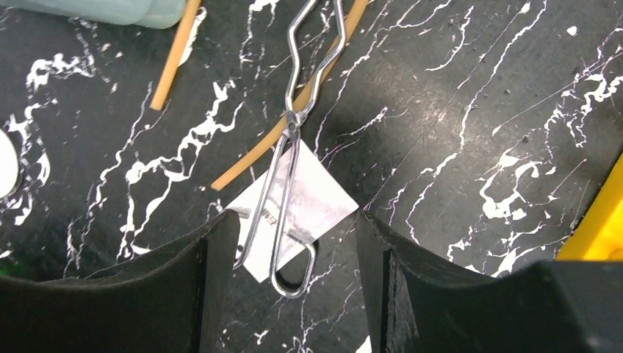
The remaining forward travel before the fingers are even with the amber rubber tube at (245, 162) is sixty-six millimetres.
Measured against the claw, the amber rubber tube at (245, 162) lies left.
